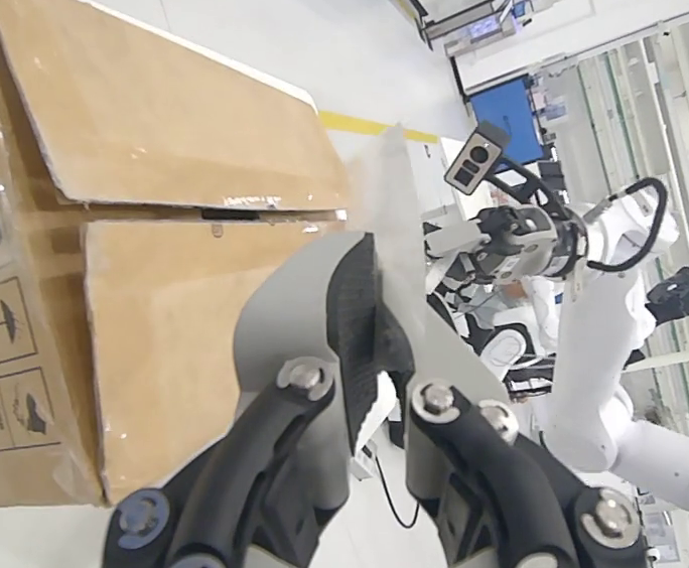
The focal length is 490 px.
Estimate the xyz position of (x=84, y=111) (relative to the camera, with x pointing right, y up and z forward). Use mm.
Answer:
(-115, 76, 213)

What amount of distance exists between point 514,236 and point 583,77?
7.084 metres

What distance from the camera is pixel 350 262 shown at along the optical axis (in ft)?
0.389

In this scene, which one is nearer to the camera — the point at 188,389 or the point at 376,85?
the point at 188,389

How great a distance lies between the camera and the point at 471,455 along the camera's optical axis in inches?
3.04

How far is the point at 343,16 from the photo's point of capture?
3105 millimetres

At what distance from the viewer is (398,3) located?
4.660 metres

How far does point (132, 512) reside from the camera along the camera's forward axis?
0.073 metres

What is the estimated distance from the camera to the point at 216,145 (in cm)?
29.2

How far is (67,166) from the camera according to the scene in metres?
0.191

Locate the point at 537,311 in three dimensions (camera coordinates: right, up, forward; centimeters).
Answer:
(82.8, -11.9, 201.8)

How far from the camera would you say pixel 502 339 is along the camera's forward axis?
2084mm

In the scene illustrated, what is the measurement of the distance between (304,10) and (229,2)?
812 millimetres

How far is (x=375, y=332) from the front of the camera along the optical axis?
0.410 feet

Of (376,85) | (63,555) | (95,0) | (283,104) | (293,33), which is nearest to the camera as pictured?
(63,555)

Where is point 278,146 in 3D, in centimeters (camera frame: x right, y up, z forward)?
(-5.0, 10.5, 36.7)

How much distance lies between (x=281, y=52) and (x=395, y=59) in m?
2.213

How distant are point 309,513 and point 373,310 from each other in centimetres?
5.3

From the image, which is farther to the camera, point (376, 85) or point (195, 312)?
point (376, 85)

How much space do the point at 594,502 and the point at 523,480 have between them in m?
0.012

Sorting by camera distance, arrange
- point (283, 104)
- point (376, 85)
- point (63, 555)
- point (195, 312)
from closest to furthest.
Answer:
point (195, 312)
point (63, 555)
point (283, 104)
point (376, 85)

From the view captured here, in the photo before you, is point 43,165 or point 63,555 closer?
point 43,165

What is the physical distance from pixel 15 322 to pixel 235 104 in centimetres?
20.3
